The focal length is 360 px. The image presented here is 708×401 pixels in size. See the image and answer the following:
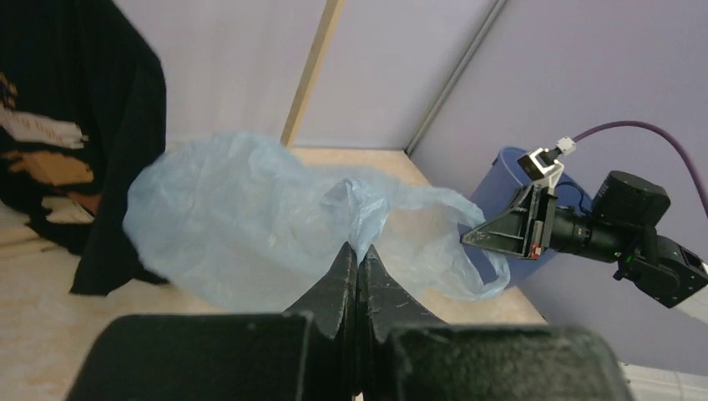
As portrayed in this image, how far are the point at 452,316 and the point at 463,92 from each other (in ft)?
2.156

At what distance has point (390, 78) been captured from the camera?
3.242 ft

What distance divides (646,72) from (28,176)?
1.069 meters

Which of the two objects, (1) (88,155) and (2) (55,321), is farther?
(2) (55,321)

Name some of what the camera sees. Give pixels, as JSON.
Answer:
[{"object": "film", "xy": [251, 217]}]

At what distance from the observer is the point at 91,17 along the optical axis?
271 mm

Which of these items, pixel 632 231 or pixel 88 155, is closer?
pixel 88 155

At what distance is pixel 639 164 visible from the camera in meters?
0.741

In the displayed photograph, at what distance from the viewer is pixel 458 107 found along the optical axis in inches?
42.67

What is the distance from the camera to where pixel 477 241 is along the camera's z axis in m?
0.482

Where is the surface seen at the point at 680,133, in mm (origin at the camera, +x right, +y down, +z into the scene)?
(619, -130, 689)

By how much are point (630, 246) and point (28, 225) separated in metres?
0.797

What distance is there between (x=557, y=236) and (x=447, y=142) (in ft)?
2.272

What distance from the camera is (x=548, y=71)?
0.874m

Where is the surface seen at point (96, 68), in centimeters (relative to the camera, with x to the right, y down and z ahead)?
(-21.5, -10.8, 29.1)

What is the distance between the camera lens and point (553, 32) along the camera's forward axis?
85.9 centimetres

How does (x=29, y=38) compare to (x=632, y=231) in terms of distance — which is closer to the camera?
(x=29, y=38)

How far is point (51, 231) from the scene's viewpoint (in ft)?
1.625
